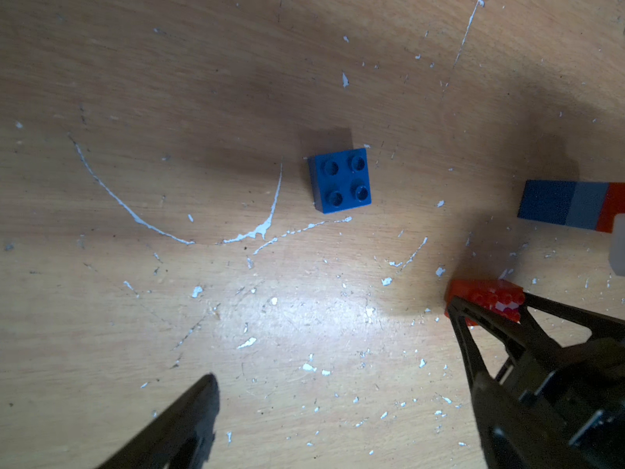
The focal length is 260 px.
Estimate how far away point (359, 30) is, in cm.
15.9
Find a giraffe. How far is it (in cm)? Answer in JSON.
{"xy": [605, 205], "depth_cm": 17.7}
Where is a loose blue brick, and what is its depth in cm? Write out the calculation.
Position in the image: (339, 181)
Edges: (311, 186), (368, 176)
Apparent size = √((368 - 311)² + (186 - 176)²) = 58 px
Physical size ≈ 3.5 cm
Distance from the camera = focal length × physical size / apparent size = 260 × 3.5 / 58 = 15.7 cm
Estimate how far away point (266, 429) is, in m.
0.197
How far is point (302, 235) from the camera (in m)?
0.174
